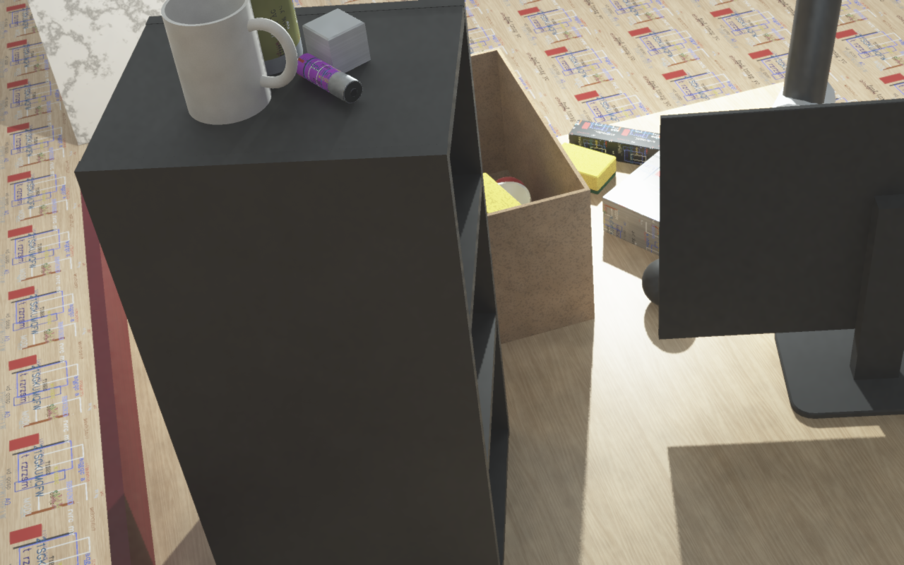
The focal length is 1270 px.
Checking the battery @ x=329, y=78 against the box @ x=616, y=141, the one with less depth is the battery.
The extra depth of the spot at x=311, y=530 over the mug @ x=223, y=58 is 1.0 ft.
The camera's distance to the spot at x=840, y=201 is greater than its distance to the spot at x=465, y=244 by 0.7 ft.
